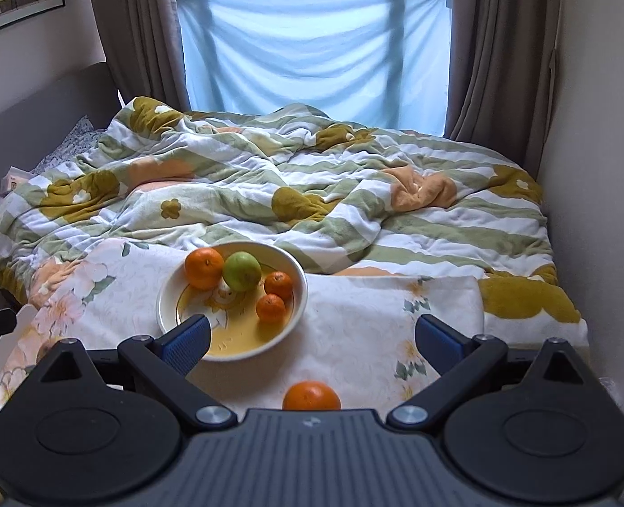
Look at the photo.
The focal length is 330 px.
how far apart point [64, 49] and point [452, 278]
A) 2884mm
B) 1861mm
B)
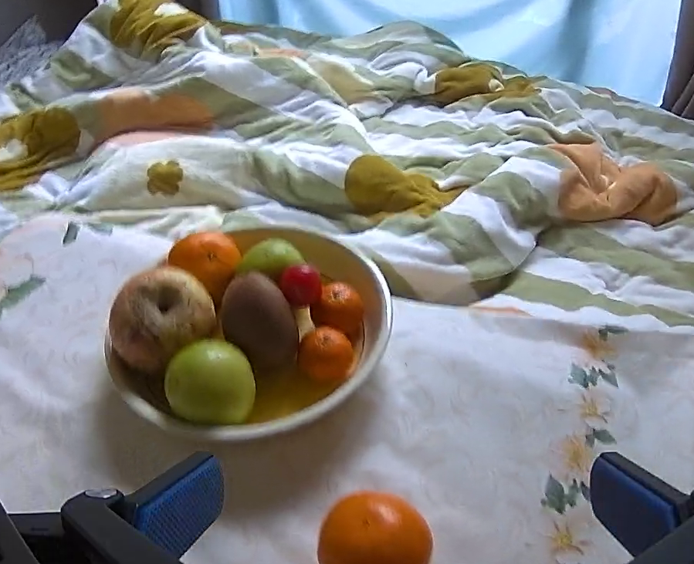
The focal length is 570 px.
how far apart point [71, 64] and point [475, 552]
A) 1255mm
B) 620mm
A)
